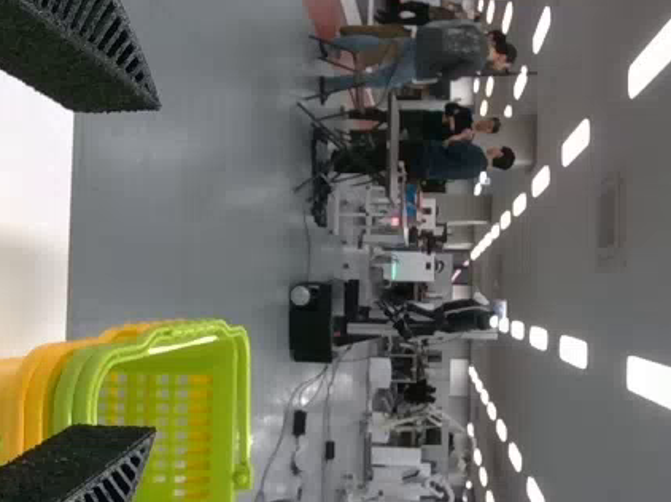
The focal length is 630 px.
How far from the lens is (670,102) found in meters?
4.224

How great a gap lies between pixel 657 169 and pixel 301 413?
326.5 cm

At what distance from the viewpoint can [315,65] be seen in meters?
5.483

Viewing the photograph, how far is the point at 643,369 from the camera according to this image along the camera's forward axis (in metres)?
4.556

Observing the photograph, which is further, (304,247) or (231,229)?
(304,247)

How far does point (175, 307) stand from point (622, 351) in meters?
3.995

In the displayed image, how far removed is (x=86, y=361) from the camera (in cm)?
31.0

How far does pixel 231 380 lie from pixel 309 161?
4845mm

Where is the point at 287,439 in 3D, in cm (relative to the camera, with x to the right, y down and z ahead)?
(-35.1, 138.3, 457.6)

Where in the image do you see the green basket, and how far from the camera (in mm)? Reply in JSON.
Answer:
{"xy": [158, 494], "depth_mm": 536}

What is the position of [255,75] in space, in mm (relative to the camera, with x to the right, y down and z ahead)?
(-469, -1038, 3756)

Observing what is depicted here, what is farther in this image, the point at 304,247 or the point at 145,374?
the point at 304,247

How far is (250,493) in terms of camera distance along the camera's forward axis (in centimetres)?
369.8

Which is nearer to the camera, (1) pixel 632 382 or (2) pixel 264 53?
(2) pixel 264 53

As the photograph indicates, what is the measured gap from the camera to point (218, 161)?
3161 millimetres

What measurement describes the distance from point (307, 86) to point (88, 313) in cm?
358.6

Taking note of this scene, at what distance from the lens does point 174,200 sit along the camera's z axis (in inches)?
104.34

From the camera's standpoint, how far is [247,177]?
3.632m
